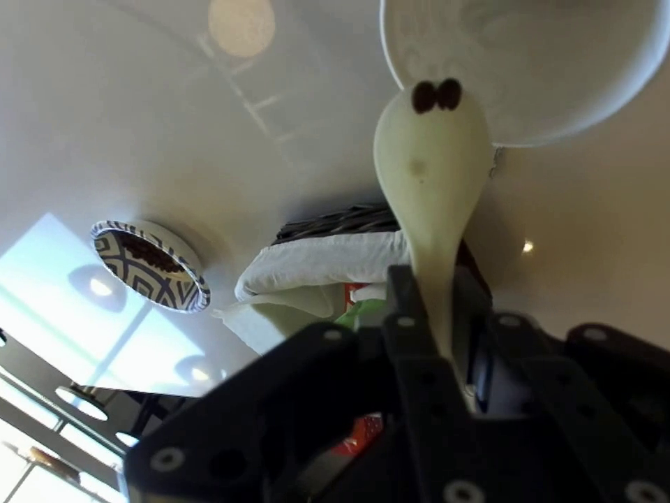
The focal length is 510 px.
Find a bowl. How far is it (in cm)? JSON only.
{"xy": [157, 270], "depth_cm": 61.9}
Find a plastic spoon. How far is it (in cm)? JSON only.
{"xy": [432, 149], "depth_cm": 15.7}
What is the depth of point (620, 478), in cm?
7.1
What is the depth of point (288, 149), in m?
0.40
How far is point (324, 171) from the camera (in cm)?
39.9
